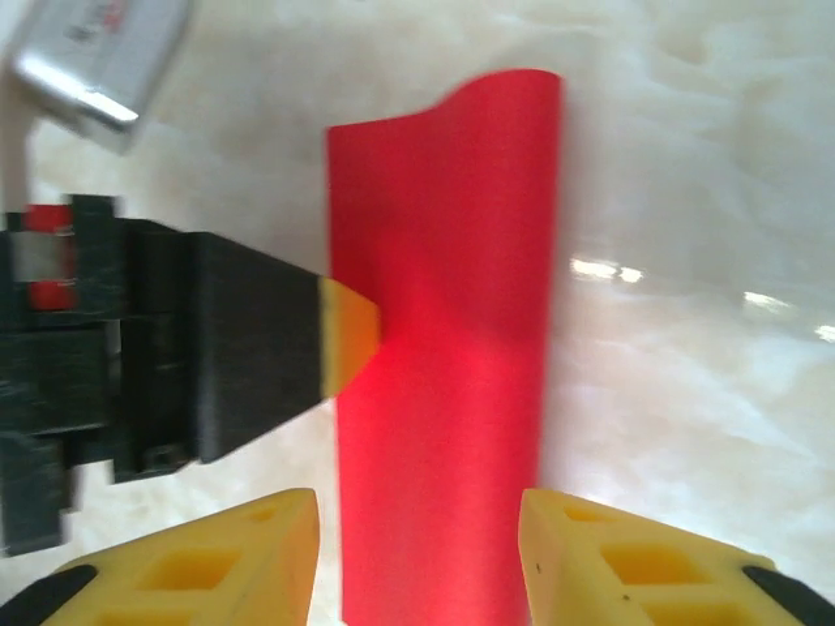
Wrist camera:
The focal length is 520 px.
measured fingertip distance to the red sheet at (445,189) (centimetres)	9.7
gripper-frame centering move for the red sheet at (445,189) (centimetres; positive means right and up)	0.8, 4.0
